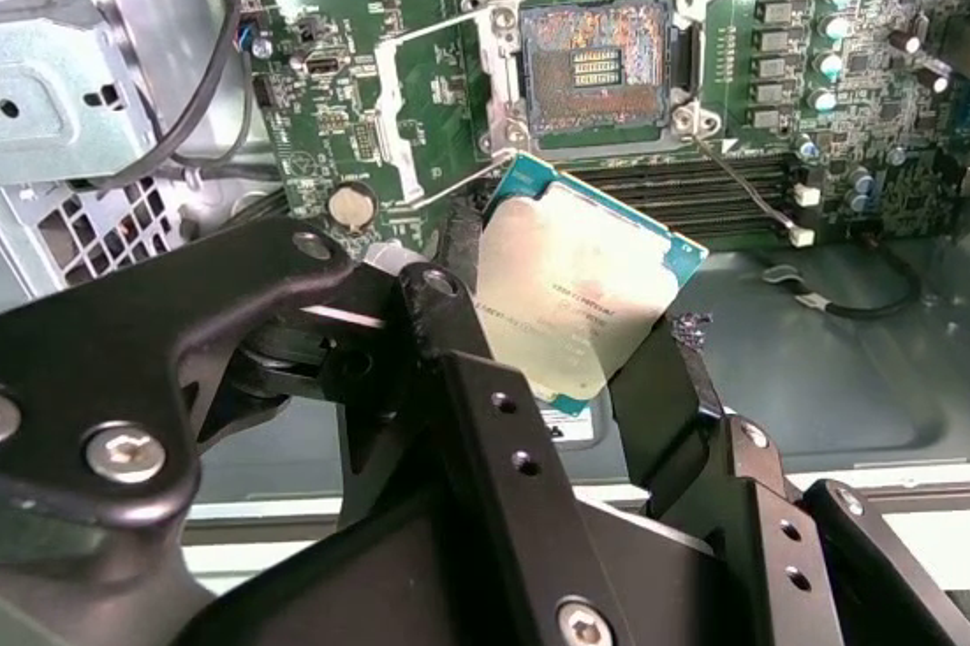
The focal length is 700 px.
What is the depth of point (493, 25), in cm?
26.8
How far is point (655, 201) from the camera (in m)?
0.32
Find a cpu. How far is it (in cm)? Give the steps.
Position in the image: (578, 291)
Edge pixels: (480, 244), (644, 336)
Span in pixels = sqrt((644 - 480)^2 + (336 - 244)^2) = 188 px
Physical span: about 4.1 cm
Depth = focal length * physical span / span in pixels = 700 * 4.1 / 188 = 15.3 cm
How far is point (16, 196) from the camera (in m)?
0.24
